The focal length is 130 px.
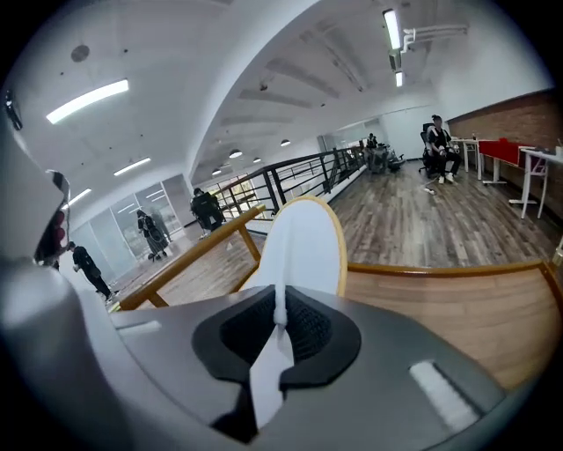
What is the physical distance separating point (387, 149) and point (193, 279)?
5.435 metres

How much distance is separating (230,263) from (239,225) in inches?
63.67

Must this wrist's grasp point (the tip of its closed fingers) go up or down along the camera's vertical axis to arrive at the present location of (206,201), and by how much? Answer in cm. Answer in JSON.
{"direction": "up", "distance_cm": 41.0}

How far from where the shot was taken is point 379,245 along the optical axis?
3.493 ft

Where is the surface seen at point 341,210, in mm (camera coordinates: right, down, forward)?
(953, -136, 2026)

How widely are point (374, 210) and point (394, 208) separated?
0.952 ft

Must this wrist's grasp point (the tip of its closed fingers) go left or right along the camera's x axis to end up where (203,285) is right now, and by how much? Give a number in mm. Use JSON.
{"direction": "left", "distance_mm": 956}

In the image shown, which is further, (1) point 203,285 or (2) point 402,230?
(1) point 203,285

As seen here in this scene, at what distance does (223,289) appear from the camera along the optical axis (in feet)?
4.077

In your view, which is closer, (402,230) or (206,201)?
(402,230)

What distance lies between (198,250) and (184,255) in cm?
2.9

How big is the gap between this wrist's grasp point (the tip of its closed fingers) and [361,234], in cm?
149.5

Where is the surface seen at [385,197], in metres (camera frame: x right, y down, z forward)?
(1.729, -0.363, 1.879)

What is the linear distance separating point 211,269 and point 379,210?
250.4cm

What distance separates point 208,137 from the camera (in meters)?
2.323

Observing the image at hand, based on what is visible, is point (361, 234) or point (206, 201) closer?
point (361, 234)

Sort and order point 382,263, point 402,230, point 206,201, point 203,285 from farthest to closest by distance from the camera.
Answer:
point 206,201 → point 203,285 → point 402,230 → point 382,263

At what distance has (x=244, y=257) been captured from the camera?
5.641 ft

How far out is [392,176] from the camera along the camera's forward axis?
277.3cm

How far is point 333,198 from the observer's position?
262.7 centimetres

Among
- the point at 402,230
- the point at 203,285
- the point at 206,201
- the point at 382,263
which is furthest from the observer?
the point at 206,201

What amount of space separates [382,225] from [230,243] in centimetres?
236.2

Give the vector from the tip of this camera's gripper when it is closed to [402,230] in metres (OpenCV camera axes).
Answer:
(1.242, 0.060, 0.982)

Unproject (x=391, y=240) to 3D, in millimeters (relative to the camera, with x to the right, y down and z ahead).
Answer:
(1027, 204, 1042)

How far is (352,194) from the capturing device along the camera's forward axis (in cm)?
258.5

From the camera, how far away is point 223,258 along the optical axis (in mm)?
1879

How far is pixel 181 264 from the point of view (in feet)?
0.664
